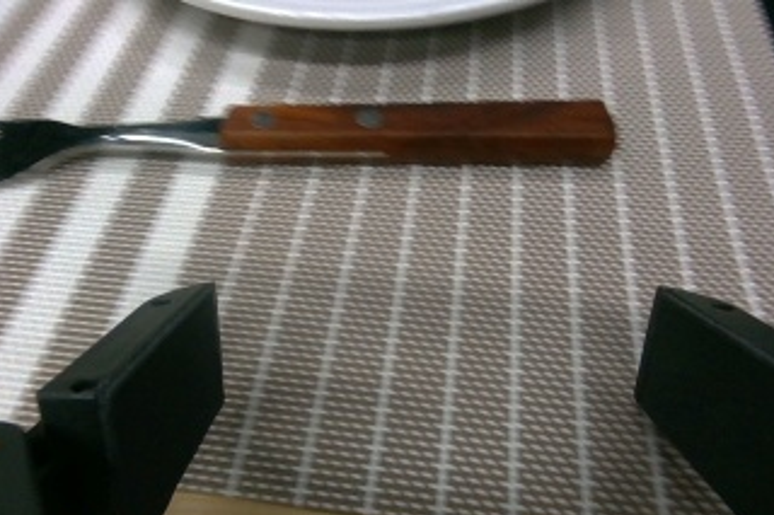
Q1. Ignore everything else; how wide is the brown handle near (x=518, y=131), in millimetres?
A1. approx. 14 millimetres

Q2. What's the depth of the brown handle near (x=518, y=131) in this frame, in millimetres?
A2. approx. 129 millimetres

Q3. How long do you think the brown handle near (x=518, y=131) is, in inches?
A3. approx. 3.8 inches

